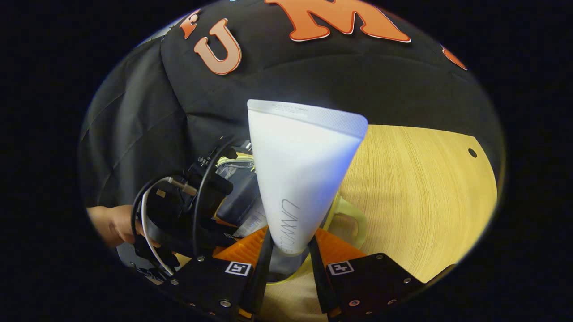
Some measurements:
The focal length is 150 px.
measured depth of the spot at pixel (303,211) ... 7.3 centimetres
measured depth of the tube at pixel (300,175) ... 5.9 centimetres
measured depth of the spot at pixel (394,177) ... 28.0 centimetres
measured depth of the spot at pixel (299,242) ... 10.1 centimetres
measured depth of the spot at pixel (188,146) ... 68.0 centimetres
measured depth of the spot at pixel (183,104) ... 63.9 centimetres
